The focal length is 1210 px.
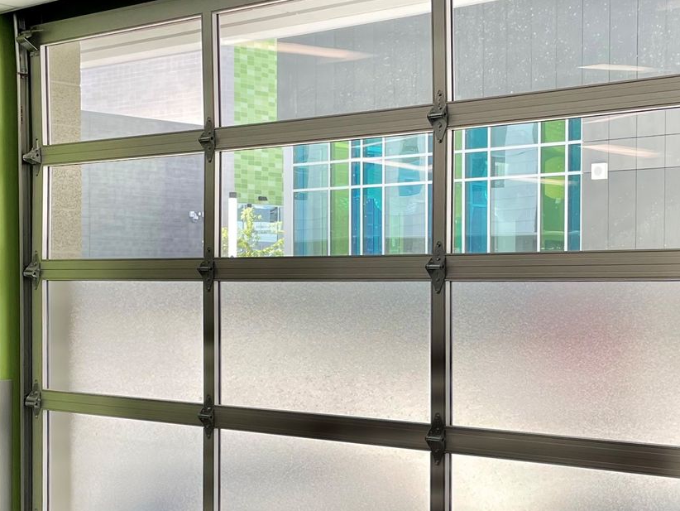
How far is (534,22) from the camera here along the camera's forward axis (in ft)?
13.4

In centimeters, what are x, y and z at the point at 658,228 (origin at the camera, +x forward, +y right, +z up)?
(372, 99, 9)

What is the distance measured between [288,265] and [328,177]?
0.39 m

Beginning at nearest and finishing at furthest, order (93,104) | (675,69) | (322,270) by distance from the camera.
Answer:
(675,69) < (322,270) < (93,104)

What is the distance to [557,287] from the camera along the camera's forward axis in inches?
156

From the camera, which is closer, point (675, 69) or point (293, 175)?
point (675, 69)

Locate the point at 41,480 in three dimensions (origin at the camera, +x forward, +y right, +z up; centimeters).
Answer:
(585, -143, -109)

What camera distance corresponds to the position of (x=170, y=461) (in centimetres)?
528

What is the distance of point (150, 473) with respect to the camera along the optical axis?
5.37 m

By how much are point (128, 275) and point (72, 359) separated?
0.61 m

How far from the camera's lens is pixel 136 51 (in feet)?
18.1

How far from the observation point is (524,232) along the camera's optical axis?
405cm

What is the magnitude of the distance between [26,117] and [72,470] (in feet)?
5.54

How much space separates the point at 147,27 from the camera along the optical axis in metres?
5.47

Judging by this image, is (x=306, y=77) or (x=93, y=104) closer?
(x=306, y=77)

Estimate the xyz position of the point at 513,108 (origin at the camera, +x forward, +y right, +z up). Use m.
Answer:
(4.08, 0.58, 0.49)

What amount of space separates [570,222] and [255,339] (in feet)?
5.12

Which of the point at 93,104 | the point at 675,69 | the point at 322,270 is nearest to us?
the point at 675,69

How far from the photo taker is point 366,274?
451 centimetres

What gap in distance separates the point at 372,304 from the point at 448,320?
0.37m

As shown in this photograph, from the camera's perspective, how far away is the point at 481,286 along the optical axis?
4.18 meters

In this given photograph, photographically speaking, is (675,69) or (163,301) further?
(163,301)

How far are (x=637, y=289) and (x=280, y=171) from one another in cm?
168
